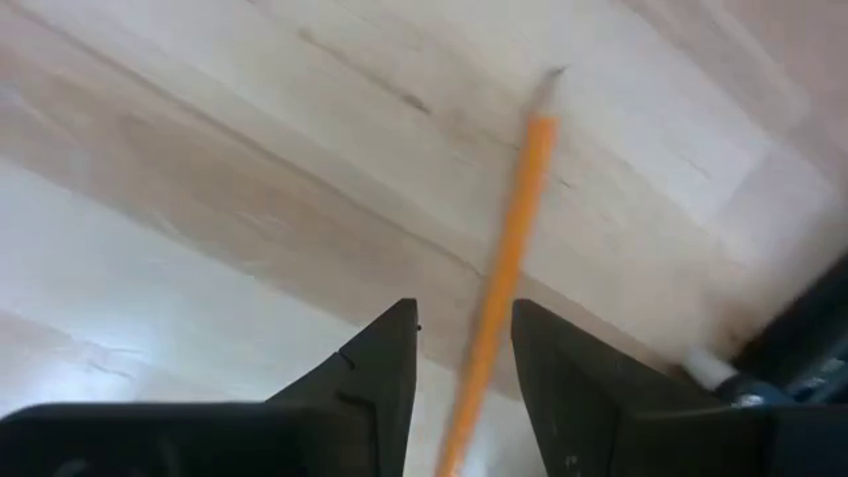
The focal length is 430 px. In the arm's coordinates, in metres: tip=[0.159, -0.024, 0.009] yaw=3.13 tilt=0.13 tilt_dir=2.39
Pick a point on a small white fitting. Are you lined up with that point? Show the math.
Small white fitting: pixel (710, 365)
Spot straight below the gripper: (449, 267)
Gap right in the image ≈ 0.098 m
Gap up in the image ≈ -0.044 m
Image right, in the arm's axes = (cos(yaw), sin(yaw)) = (cos(3.13), sin(3.13)) = (-1.000, 0.012)
Image up, in the arm's axes = (-sin(yaw), cos(yaw)) = (-0.012, -1.000)
Move = gap right * image right + gap up * image up = 0.098 * (-1.000, 0.012) + (-0.044) * (-0.012, -1.000) = (-0.097, 0.045) m
New position = tip + move = (0.159, -0.024) + (-0.097, 0.045) = (0.062, 0.021) m
Distance to move = sqrt((-0.097)^2 + 0.045^2) = 0.107 m
Lined up (within 0.02 m)? 0.107 >= 0.02, so no
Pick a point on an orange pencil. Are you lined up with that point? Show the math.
Orange pencil: pixel (504, 286)
Spot straight below the gripper: (449, 267)
Gap right in the image ≈ 0.017 m
Gap up in the image ≈ -0.009 m
Image right, in the arm's axes = (cos(yaw), sin(yaw)) = (cos(3.13), sin(3.13)) = (-1.000, 0.012)
Image up, in the arm's axes = (-sin(yaw), cos(yaw)) = (-0.012, -1.000)
Move = gap right * image right + gap up * image up = 0.017 * (-1.000, 0.012) + (-0.009) * (-0.012, -1.000) = (-0.017, 0.009) m
New position = tip + move = (0.159, -0.024) + (-0.017, 0.009) = (0.142, -0.015) m
Distance to move = sqrt((-0.017)^2 + 0.009^2) = 0.019 m
Lined up (within 0.02 m)? 0.019 < 0.02, so yes
